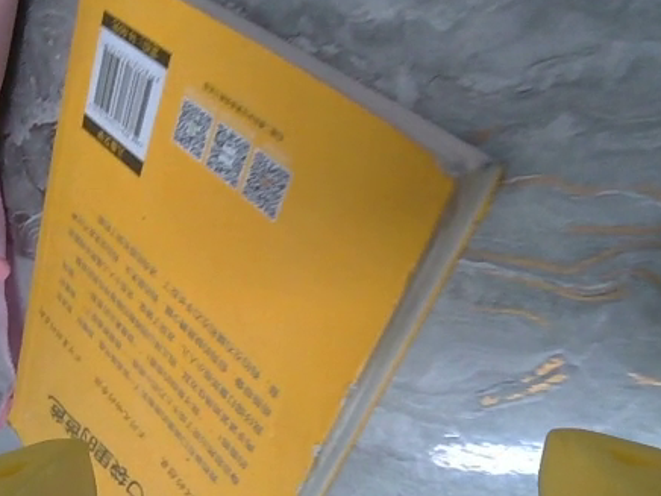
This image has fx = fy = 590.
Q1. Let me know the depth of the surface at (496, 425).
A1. The scene depth at the surface at (496, 425) is 13.9 centimetres.

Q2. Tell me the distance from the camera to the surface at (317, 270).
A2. The surface at (317, 270) sits 14.2 centimetres from the camera.

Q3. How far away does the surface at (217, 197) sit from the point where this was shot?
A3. The image puts the surface at (217, 197) at a depth of 15.8 centimetres.

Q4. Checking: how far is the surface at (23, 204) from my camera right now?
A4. The surface at (23, 204) lies at roughly 25.1 centimetres from the camera.

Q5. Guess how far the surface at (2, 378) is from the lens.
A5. Looking through the camera, the surface at (2, 378) is about 29.6 centimetres away.

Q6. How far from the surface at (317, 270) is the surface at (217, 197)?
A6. The distance of the surface at (217, 197) from the surface at (317, 270) is about 3.7 centimetres.

